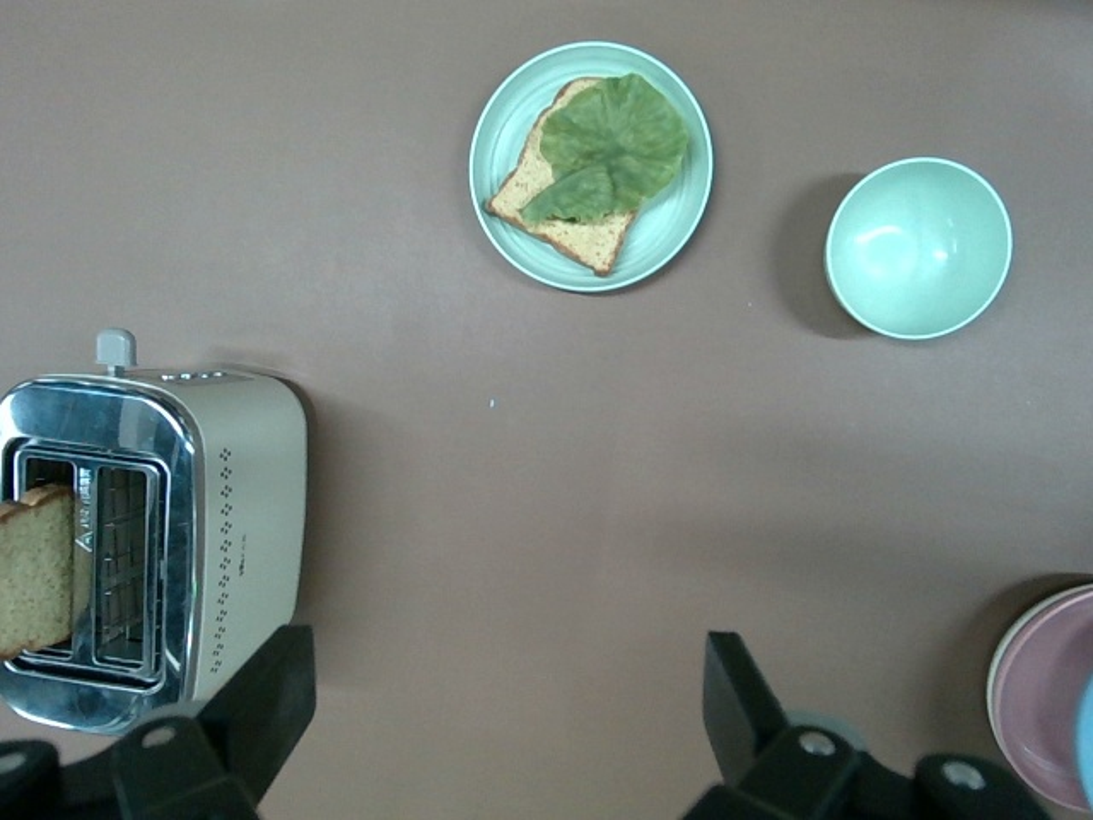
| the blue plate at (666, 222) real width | 19.9 cm |
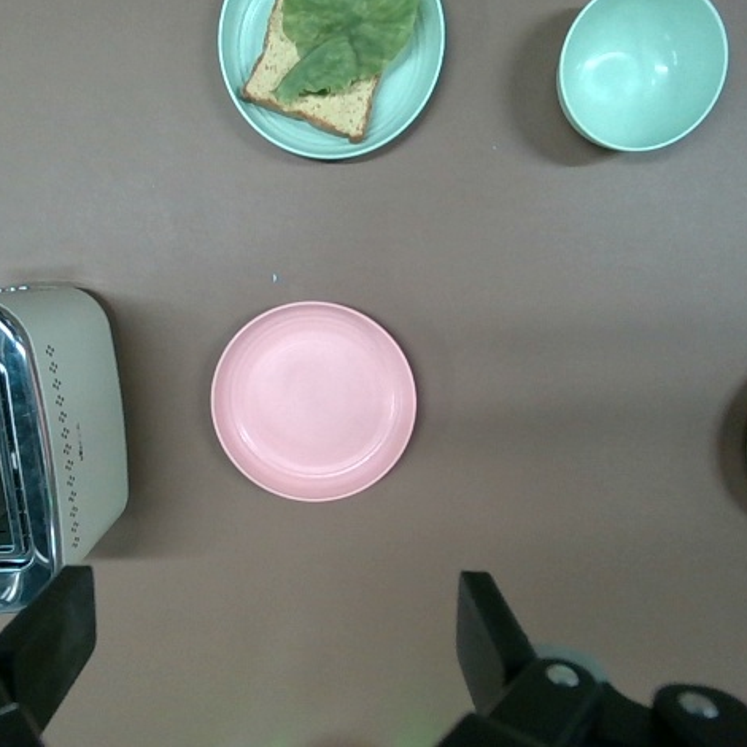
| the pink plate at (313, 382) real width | 19.9 cm |
